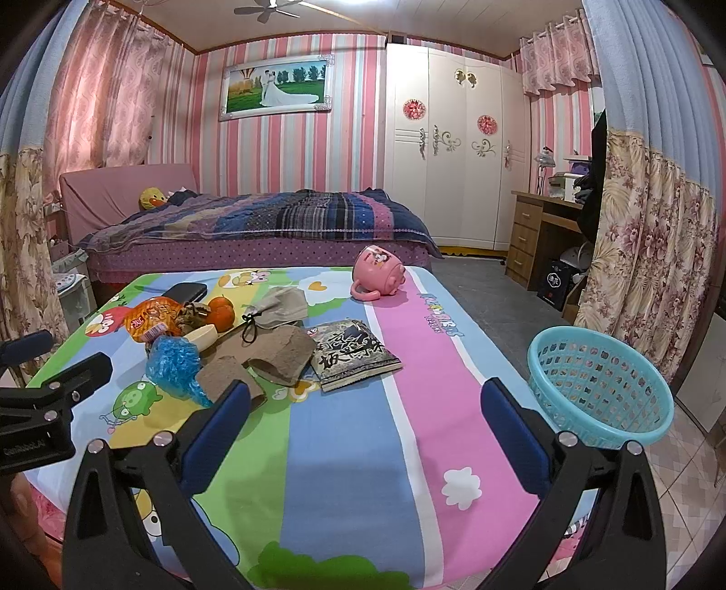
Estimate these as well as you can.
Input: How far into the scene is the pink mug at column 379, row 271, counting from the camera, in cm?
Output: 45.9 centimeters
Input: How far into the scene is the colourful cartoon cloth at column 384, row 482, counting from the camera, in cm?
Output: 17.9 centimeters
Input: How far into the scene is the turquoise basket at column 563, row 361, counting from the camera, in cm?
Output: 36.3 centimeters
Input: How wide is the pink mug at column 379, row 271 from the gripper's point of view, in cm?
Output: 9.1 centimeters
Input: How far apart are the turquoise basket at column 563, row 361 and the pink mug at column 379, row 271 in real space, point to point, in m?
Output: 0.347 meters
